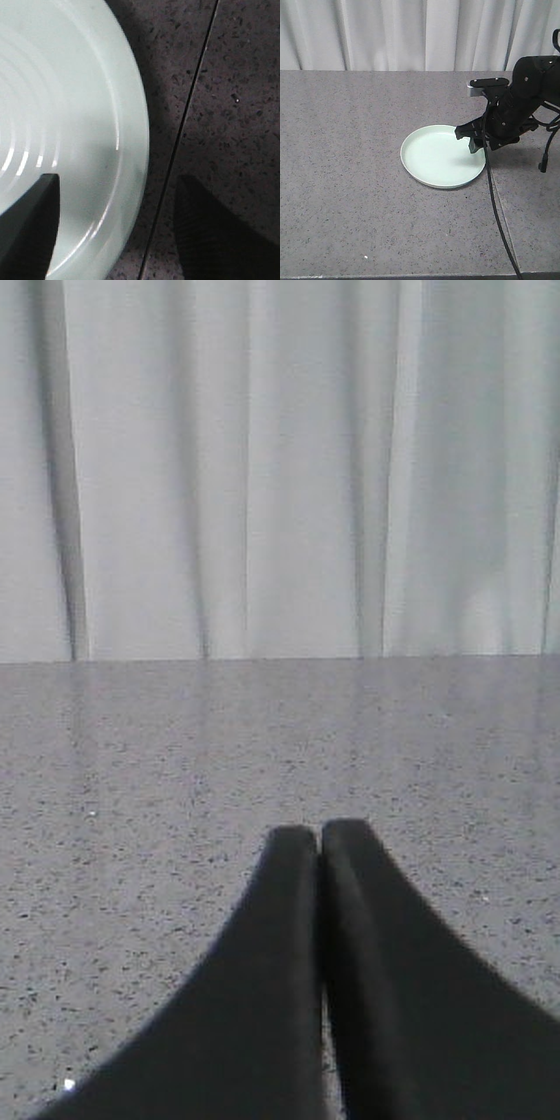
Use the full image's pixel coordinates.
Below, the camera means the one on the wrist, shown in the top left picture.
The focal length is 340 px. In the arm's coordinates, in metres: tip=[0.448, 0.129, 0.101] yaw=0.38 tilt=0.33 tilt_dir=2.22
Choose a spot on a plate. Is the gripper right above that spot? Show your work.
Plate: pixel (3, 97)
Going straight down, the gripper lands at: (122, 183)
Offset right in the picture ≈ -0.056 m
Offset up in the picture ≈ 0.034 m
Picture right, in the arm's axes = (cos(yaw), sin(yaw)) = (cos(0.38), sin(0.38)) = (0.929, 0.371)
Picture up, in the arm's axes = (-sin(yaw), cos(yaw)) = (-0.371, 0.929)
Move = offset right × picture right + offset up × picture up = -0.056 × (0.929, 0.371) + 0.034 × (-0.371, 0.929) = (-0.065, 0.011) m
Goal = tip + move = (0.448, 0.129) + (-0.065, 0.011) = (0.383, 0.140) m
Length of the move = √((-0.065)² + 0.011²) = 0.066 m
Lined up (within 0.02 m)? 0.066 ≥ 0.02, so no
